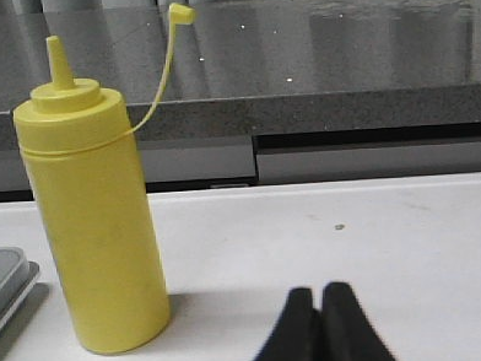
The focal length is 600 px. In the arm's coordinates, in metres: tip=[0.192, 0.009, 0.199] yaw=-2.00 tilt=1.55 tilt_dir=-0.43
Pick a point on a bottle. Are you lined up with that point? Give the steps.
Bottle: at (75, 131)
Spot straight below the gripper: below the image
Gap right in the image: about -0.141 m
Gap up in the image: about 0.221 m
Image right, in the arm's axes = (cos(yaw), sin(yaw)) = (cos(-2.00), sin(-2.00)) = (-0.416, -0.909)
Image up, in the arm's axes = (-sin(yaw), cos(yaw)) = (0.909, -0.416)
Move = gap right * image right + gap up * image up = -0.141 * (-0.416, -0.909) + 0.221 * (0.909, -0.416) = (0.260, 0.036) m
Goal = tip + move = (0.192, 0.009) + (0.260, 0.036) = (0.452, 0.045) m
Length of the move = sqrt(0.260^2 + 0.036^2) = 0.262 m
Lined up (within 0.02 m)? 0.262 >= 0.02, so no
